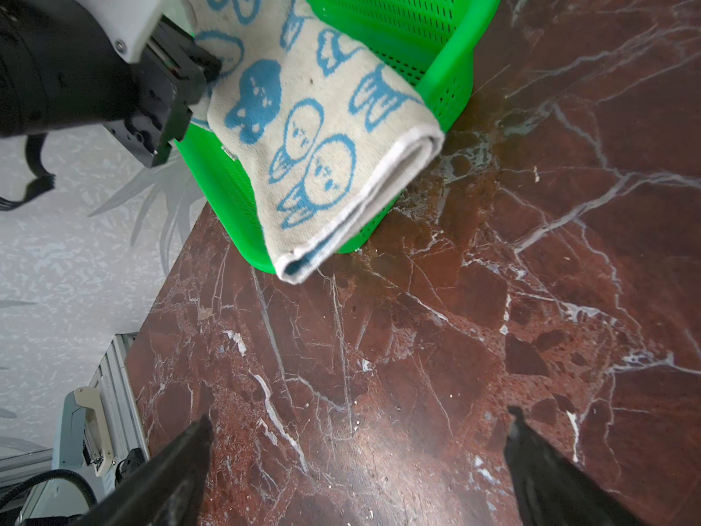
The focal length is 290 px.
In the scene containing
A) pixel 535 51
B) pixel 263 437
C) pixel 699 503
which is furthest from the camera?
pixel 263 437

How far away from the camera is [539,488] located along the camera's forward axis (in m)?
0.076

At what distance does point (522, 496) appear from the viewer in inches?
3.25

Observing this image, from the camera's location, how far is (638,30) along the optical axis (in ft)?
0.673

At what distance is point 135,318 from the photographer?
1.921 feet

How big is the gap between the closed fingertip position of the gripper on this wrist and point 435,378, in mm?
162

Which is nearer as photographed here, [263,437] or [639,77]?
[639,77]

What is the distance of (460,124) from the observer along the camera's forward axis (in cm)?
26.5

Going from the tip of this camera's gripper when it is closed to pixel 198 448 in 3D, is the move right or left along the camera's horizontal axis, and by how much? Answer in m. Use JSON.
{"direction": "left", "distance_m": 0.044}

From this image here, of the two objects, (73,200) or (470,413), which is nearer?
(470,413)

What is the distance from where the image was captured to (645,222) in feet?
0.604

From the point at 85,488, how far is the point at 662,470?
0.617 meters

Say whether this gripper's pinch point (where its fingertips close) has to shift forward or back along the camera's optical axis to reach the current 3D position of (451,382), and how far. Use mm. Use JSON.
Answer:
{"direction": "forward", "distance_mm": 136}

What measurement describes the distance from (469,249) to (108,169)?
507 mm

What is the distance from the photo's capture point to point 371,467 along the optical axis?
252 millimetres

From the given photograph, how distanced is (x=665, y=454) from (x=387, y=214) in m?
0.238

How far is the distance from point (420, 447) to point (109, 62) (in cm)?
31.1

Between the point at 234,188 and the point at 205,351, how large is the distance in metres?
0.227

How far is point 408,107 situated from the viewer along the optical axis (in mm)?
164

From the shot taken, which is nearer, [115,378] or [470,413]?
[470,413]

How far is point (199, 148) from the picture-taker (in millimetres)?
349

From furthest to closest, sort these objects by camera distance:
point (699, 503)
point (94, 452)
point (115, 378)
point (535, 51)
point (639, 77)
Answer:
1. point (115, 378)
2. point (94, 452)
3. point (535, 51)
4. point (639, 77)
5. point (699, 503)

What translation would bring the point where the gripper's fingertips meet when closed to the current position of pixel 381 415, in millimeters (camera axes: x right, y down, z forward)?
(27, 73, 162)

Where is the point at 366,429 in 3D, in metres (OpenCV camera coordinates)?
(0.014, 0.138, 0.261)

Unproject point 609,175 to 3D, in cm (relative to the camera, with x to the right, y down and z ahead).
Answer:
(17.6, -5.5, 19.9)

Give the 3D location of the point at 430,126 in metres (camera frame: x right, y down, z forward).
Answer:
(0.044, -0.069, 0.160)

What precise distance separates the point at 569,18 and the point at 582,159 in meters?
0.113
